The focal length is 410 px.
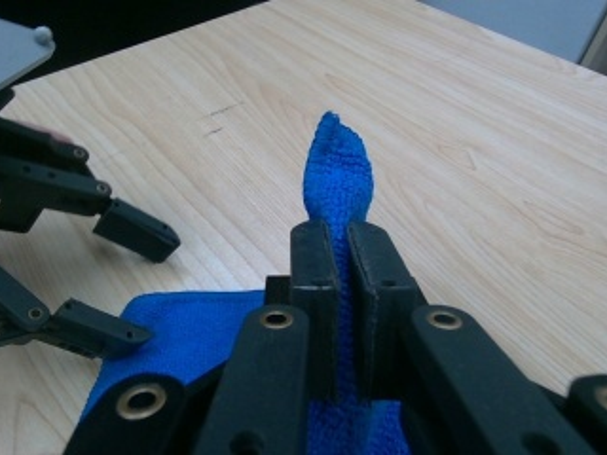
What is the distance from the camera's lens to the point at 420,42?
1.296 ft

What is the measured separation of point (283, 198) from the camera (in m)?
0.26

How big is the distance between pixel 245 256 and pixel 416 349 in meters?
0.18

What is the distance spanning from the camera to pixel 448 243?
0.780ft

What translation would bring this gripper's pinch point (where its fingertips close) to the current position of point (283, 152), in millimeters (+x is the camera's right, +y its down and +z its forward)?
(-22, -59, 178)

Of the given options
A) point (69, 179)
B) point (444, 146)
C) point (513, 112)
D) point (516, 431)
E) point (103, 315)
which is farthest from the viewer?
point (513, 112)

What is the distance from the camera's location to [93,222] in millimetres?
250

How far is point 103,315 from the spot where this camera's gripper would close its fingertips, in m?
0.11

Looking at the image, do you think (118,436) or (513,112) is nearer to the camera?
(118,436)

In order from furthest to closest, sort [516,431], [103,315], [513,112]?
1. [513,112]
2. [103,315]
3. [516,431]

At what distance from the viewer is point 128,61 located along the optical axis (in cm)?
37.6

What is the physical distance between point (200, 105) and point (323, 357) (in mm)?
295

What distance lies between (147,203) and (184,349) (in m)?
0.11

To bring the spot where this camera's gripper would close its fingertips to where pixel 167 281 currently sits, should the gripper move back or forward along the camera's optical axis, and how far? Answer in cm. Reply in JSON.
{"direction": "forward", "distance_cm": 11.0}

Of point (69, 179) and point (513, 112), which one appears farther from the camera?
point (513, 112)

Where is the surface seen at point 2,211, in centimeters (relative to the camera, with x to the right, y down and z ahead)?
(-14.2, -0.8, 19.1)

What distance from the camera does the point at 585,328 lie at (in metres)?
0.20

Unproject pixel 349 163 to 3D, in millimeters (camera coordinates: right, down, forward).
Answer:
(12, -16, 106)

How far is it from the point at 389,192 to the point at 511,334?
0.11 m

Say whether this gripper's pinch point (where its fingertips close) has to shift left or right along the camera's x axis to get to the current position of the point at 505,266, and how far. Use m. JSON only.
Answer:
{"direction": "right", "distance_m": 0.104}

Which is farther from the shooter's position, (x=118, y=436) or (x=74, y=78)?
(x=74, y=78)

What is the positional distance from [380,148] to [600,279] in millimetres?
152

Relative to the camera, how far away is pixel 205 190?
26.7cm

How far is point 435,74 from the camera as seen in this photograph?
35.6cm

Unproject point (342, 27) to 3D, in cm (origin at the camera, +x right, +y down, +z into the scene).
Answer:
(3.9, -20.2, 41.6)

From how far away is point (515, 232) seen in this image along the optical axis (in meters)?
0.24

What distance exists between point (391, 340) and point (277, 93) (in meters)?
0.30
